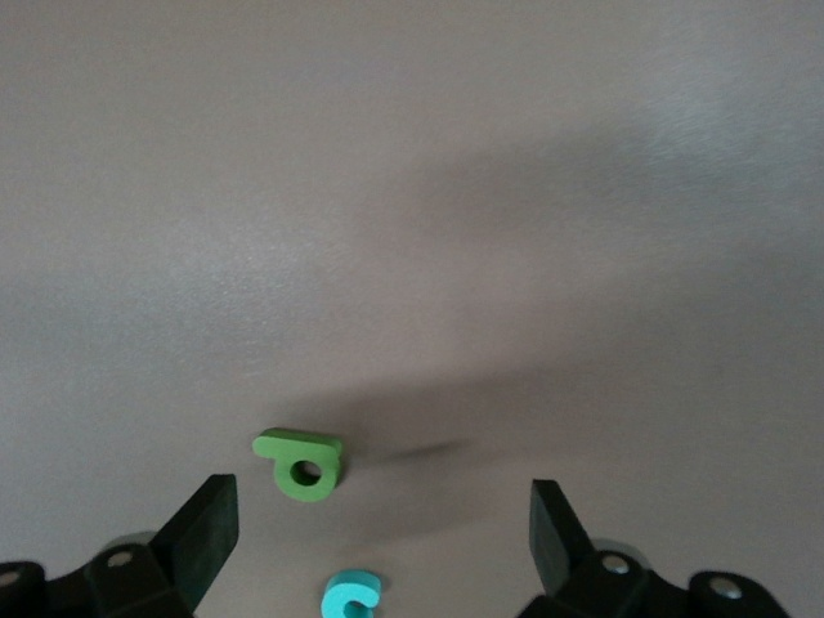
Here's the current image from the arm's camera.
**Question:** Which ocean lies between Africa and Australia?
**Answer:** The Indian Ocean lies between Africa and Australia.

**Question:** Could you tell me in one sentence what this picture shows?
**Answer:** Two small, brightly coloured pieces shaped like letters or numbers, one green and one light blue, lie on a plain greyish surface, with black gripper fingers at the bottom corners.

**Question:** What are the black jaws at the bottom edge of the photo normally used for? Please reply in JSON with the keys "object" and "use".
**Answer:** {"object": "gripper jaws", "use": "grasping and holding objects"}

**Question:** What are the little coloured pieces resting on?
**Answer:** A plain greyish surface

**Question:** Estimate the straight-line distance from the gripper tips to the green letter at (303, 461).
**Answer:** 0.046 m

